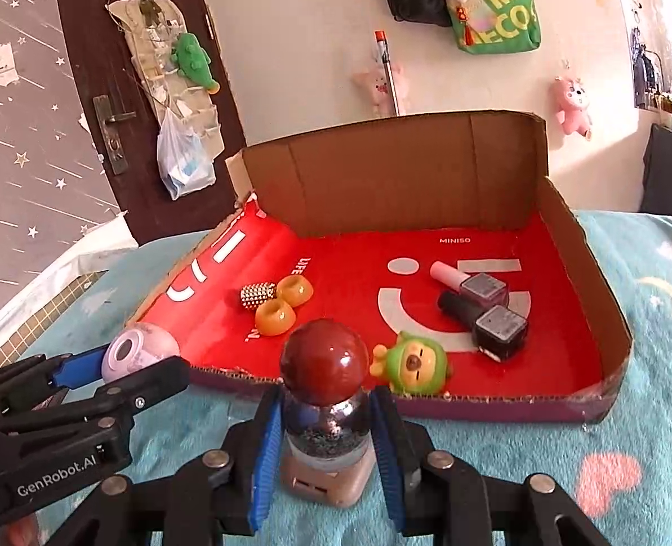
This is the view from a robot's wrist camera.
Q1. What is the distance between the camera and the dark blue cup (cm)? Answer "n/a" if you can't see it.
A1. n/a

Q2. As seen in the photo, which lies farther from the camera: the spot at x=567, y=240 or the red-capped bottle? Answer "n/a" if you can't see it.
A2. The spot at x=567, y=240

